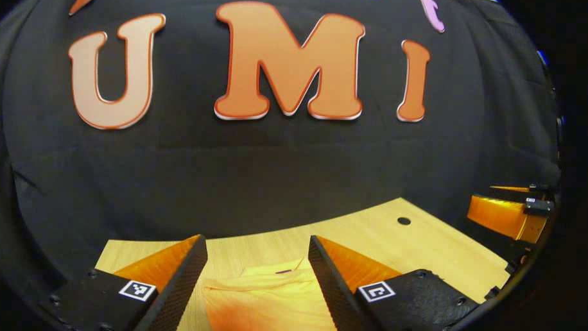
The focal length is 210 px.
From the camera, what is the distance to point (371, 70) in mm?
436

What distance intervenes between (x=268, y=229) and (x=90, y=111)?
1.800 ft

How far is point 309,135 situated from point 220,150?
195mm

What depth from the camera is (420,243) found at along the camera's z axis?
1.568ft

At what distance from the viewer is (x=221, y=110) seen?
0.345m

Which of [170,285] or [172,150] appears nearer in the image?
[170,285]

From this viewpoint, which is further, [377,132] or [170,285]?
[377,132]

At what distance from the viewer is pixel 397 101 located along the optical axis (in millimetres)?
519

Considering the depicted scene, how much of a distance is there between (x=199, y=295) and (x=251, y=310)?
115mm

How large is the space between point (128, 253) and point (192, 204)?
0.279 m

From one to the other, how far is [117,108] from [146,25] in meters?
0.193

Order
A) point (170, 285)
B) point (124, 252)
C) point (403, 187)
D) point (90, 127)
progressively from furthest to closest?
point (403, 187) → point (124, 252) → point (90, 127) → point (170, 285)

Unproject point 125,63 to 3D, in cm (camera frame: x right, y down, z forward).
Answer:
(-29.6, -21.2, 23.2)

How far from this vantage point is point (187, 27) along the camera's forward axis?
0.248 meters

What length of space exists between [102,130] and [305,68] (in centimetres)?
43.6

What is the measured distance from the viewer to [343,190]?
579 mm

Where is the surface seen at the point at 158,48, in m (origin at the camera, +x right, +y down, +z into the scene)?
(-0.227, -0.235, 0.244)

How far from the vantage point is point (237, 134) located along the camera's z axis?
38.3cm

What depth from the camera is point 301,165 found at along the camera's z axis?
47.6 centimetres

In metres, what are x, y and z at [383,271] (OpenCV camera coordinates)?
(0.053, 0.067, 0.093)

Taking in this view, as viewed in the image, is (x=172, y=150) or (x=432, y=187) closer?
(x=172, y=150)

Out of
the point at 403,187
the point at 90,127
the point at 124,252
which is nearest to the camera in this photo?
the point at 90,127

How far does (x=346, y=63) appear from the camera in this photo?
39.6 centimetres
